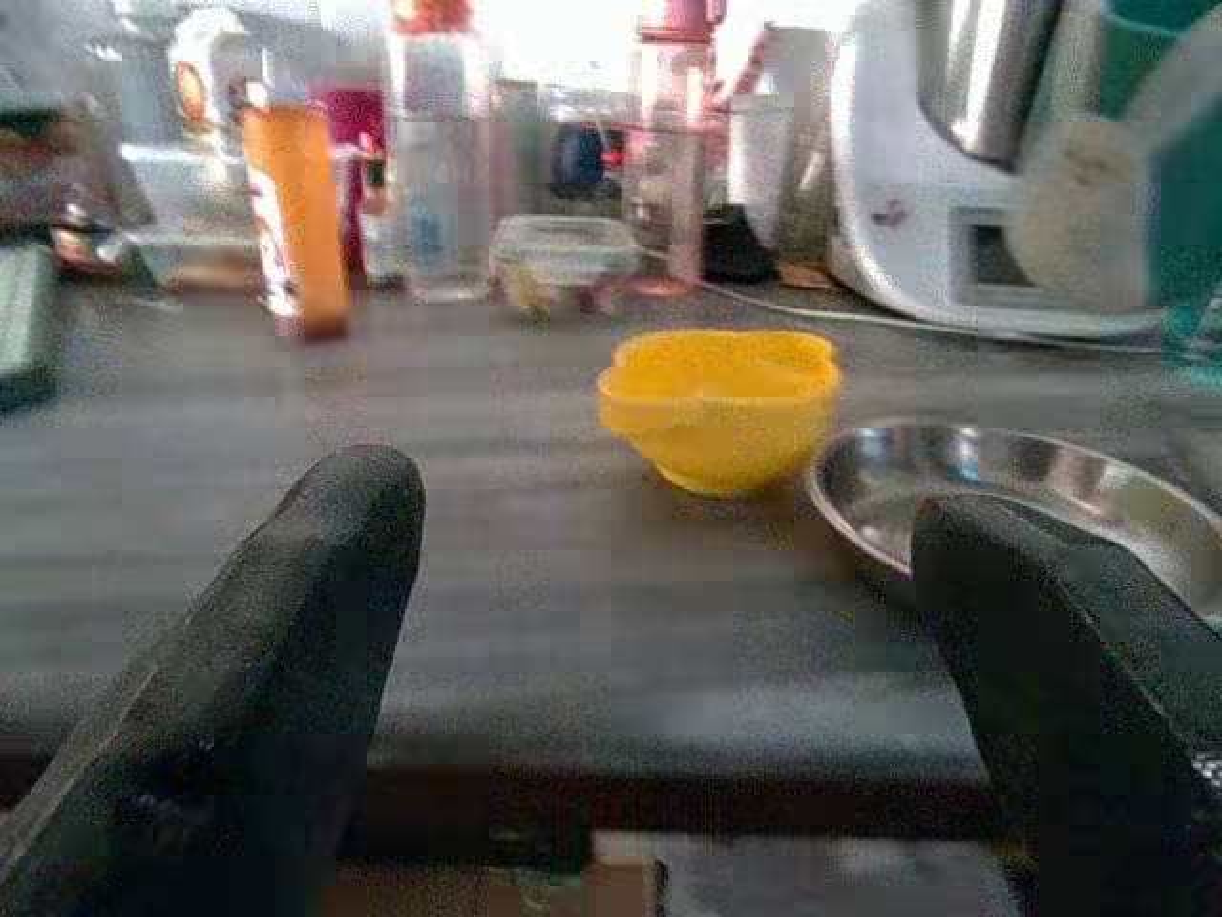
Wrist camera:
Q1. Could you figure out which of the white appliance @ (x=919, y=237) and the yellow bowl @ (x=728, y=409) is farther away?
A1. white appliance

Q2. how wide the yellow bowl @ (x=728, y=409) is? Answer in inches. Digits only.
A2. 4

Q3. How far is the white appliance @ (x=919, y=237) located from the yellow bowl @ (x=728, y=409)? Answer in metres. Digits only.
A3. 0.39

